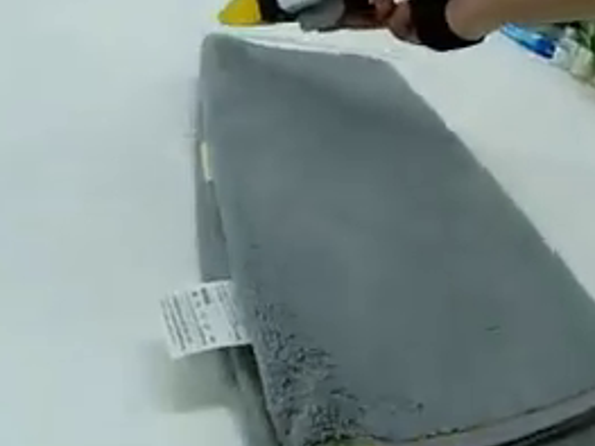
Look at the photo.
> To pick up the smaller tag seen at <197, 318>, how wide is it across?
2.7 cm
> Can you measure the smaller tag seen at <197, 318> to the grey towel seen at <424, 336>?
7.6 cm
